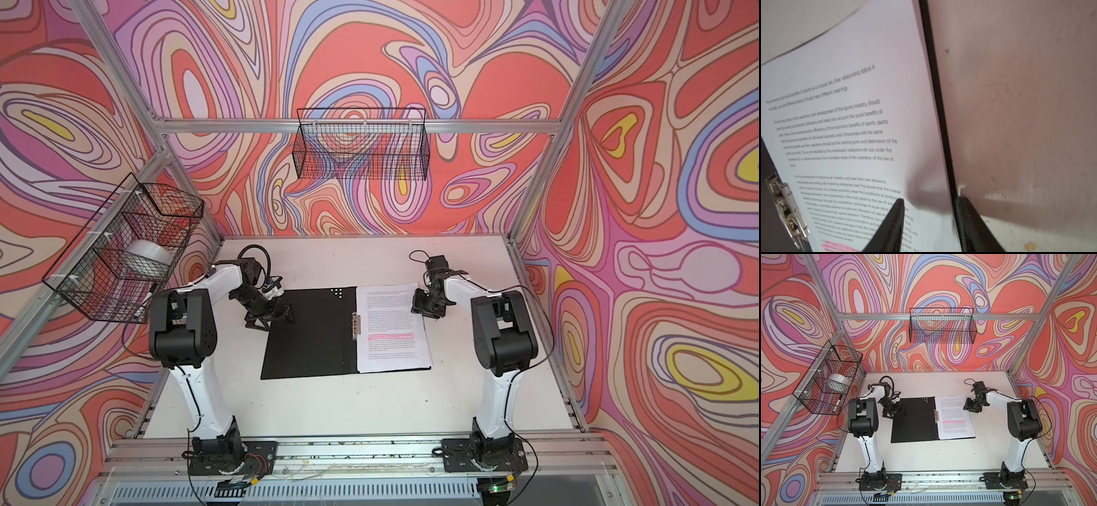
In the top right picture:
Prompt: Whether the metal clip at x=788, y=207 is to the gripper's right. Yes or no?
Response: no

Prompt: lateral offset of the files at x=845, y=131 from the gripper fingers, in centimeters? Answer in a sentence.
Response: To be in line with the files at x=845, y=131, the fingertips should slide 6.4 centimeters to the left.

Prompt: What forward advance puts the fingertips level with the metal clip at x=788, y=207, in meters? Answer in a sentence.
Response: Depth-wise, along the approach, the metal clip at x=788, y=207 lies in front of the fingers by 0.054 meters.

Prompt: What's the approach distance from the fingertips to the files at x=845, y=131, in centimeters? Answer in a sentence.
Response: Along the tool axis, the files at x=845, y=131 sits beyond the tool tip by 3.3 centimeters.

